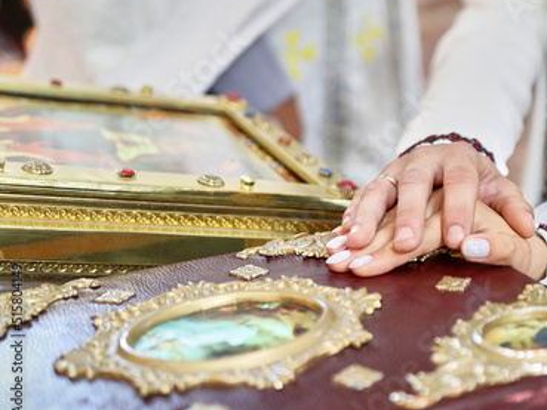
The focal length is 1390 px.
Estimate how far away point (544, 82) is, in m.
1.288
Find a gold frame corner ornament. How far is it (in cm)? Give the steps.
Position in the image: (233, 366)
Edges: (55, 363), (378, 307)
Span in pixels = sqrt((378 - 55)**2 + (363 - 307)**2) = 328 px
Physical span ~ 17.5 cm
Distance = focal length * physical span / span in pixels = 1390 * 17.5 / 328 = 74.2 cm
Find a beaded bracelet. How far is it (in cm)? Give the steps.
Position in the image: (452, 141)
Edges: (400, 153), (492, 154)
Span in pixels = sqrt((492 - 400)**2 + (154 - 153)**2) = 92 px
Physical span ~ 6.8 cm
Distance = focal length * physical span / span in pixels = 1390 * 6.8 / 92 = 102.7 cm
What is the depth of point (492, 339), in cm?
74.4
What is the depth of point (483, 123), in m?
1.108
